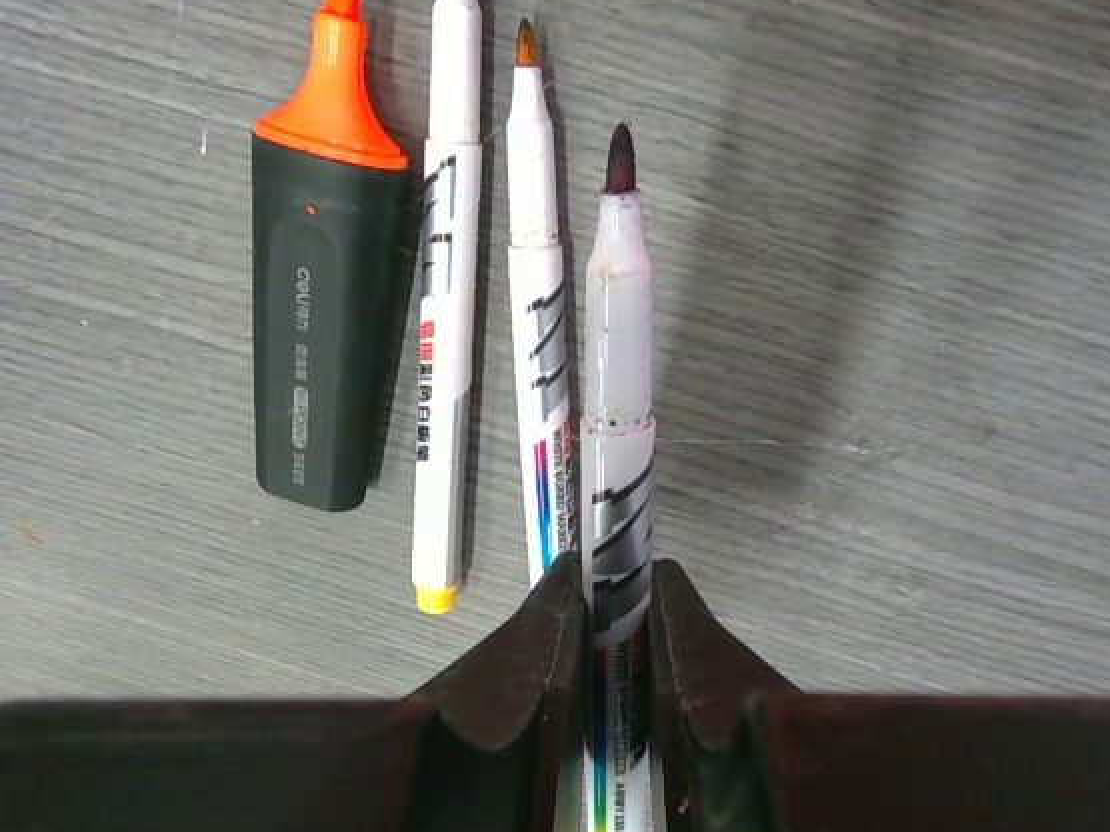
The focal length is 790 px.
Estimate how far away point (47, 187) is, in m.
0.159
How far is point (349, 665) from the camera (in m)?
0.201
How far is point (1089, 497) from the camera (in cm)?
15.3
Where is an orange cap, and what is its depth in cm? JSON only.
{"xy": [327, 121], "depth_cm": 13.1}
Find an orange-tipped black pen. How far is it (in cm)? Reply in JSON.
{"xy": [331, 175], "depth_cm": 13.3}
